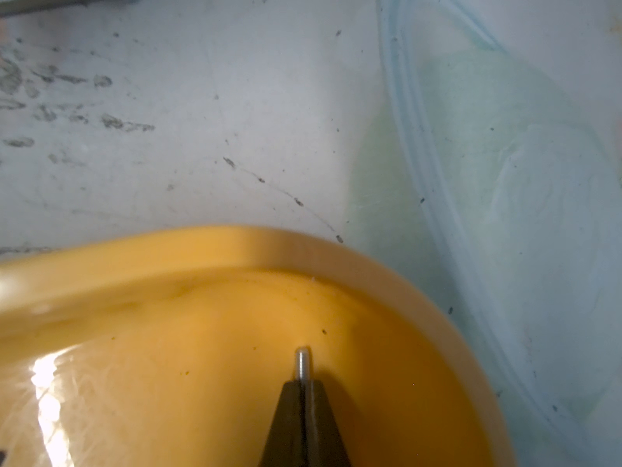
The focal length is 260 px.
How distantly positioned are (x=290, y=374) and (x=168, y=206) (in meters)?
0.073

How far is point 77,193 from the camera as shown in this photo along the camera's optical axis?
8.5 centimetres

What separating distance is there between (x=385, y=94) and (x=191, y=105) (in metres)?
0.088

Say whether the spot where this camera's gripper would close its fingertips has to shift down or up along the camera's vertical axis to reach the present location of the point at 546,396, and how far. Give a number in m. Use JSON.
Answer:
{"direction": "down", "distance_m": 0.027}

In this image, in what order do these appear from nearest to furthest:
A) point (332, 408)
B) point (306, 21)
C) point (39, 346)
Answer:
point (39, 346) → point (332, 408) → point (306, 21)

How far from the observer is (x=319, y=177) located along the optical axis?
114 millimetres

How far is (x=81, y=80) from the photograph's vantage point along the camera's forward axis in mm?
89

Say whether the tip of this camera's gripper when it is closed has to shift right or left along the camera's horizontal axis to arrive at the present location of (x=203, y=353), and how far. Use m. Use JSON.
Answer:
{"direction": "left", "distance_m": 0.032}

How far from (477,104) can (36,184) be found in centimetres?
19.8

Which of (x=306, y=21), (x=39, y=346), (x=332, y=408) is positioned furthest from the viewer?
(x=306, y=21)

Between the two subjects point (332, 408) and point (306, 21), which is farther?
point (306, 21)

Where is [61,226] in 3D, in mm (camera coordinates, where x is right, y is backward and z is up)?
(-84, -82, 2)

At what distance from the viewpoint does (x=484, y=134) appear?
147 mm

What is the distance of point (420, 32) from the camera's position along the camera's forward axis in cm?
14.0

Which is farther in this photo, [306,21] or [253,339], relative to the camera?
[306,21]

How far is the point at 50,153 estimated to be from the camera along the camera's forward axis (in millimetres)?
84

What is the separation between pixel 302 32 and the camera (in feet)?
0.388

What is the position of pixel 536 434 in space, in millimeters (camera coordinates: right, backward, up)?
(116, -139, -97)

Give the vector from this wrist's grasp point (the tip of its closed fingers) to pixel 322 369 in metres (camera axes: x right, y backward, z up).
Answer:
(0.009, -0.006, 0.005)

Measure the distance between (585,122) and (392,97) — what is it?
0.139 metres

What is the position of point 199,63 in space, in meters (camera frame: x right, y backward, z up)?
(-0.044, -0.102, 0.062)

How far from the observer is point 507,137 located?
15.3cm

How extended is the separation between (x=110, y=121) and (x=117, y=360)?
77 millimetres

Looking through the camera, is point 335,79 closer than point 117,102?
No

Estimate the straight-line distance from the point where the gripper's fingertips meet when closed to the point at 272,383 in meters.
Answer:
0.009

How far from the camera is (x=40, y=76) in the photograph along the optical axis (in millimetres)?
85

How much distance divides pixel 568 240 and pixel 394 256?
11.7 cm
